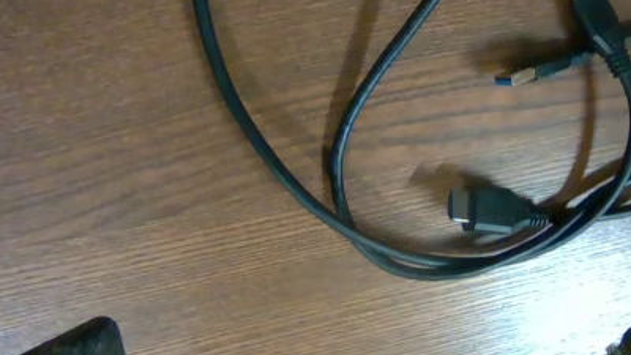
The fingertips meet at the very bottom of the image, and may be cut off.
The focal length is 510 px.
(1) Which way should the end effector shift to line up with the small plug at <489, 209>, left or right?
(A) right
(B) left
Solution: (A) right
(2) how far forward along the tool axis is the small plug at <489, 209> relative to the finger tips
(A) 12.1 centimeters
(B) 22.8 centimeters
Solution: (A) 12.1 centimeters
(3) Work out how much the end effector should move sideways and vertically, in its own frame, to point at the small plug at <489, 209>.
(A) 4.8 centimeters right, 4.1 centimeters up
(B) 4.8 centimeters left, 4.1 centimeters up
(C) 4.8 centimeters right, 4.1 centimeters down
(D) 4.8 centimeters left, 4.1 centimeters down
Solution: (C) 4.8 centimeters right, 4.1 centimeters down
